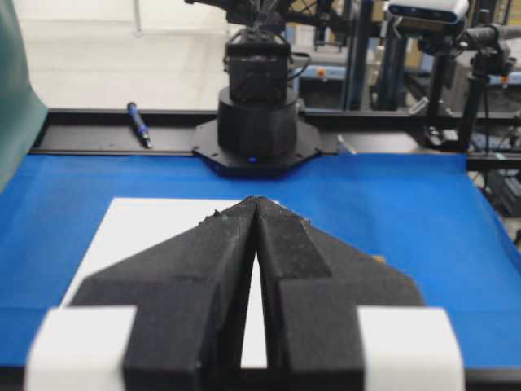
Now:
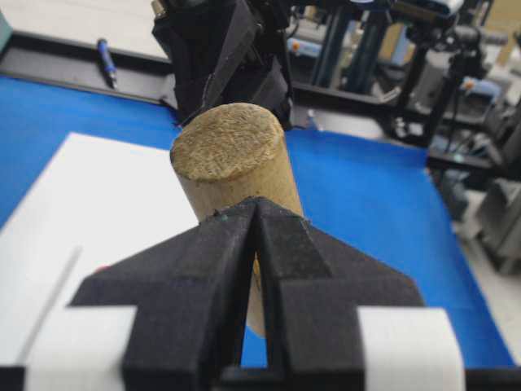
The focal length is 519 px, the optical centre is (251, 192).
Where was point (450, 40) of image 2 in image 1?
[464, 44]
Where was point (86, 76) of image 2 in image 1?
[122, 140]
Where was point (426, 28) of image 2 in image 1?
[437, 38]
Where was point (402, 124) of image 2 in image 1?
[435, 132]
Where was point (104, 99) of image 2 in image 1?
[140, 160]
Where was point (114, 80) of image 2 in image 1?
[147, 139]
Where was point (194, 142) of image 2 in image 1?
moved
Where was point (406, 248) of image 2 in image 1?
[457, 258]
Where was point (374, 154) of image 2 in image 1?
[410, 167]
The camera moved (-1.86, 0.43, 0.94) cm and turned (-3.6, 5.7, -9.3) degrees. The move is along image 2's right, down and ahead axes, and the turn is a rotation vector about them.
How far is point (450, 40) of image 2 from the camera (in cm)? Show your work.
Same point in image 1: (464, 44)
Lens distortion: small
Without the rotation = (464, 44) rotated by (3.6, -5.7, 9.3) degrees = (432, 46)
Parallax in x = 432 - 450 = -18 px
Pixels from centre = 432 - 251 = 181 px
Depth = (focal length * move right - pixels from centre * move ahead) / parallax = (519 * (-1.86) - 181 * 0.94) / (-18) = (-965.34 - 170.14) / (-18) = -1135.48 / (-18) = 63.1 cm
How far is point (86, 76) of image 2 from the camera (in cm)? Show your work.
Same point in image 1: (122, 140)
Lens distortion: small
Without the rotation = (122, 140) rotated by (3.6, -5.7, 9.3) degrees = (78, 80)
Parallax in x = 78 - 86 = -8 px, too small to triangulate
Estimated depth ≈ 86.0 cm
